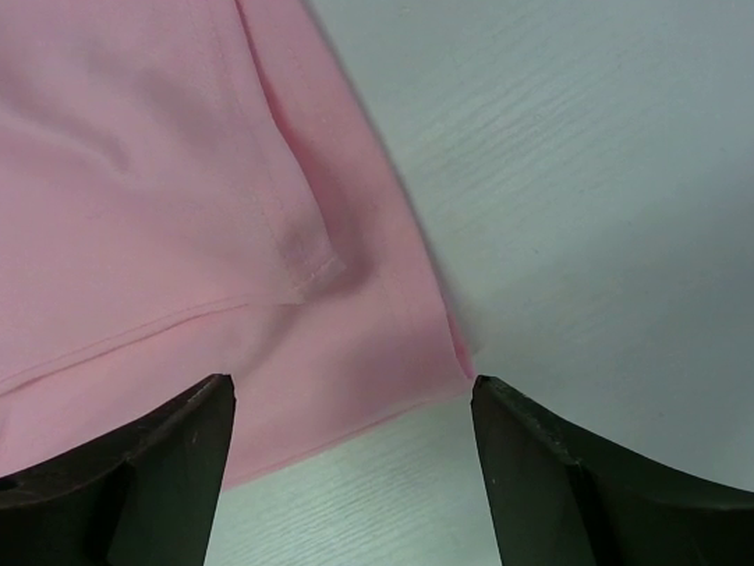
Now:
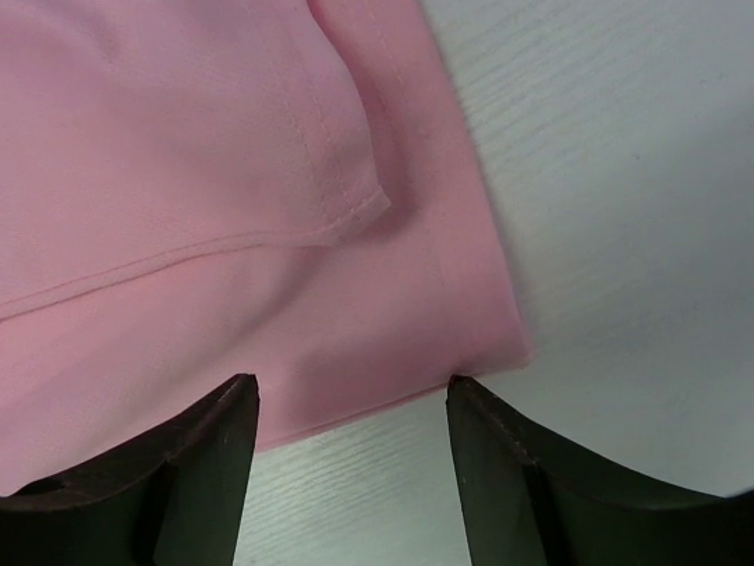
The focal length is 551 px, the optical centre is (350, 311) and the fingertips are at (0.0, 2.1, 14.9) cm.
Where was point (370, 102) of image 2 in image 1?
[323, 189]
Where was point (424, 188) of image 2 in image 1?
[376, 252]
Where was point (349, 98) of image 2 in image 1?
[302, 188]
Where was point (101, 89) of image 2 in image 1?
[112, 198]
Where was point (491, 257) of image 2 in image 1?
[434, 304]
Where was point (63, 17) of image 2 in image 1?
[84, 143]
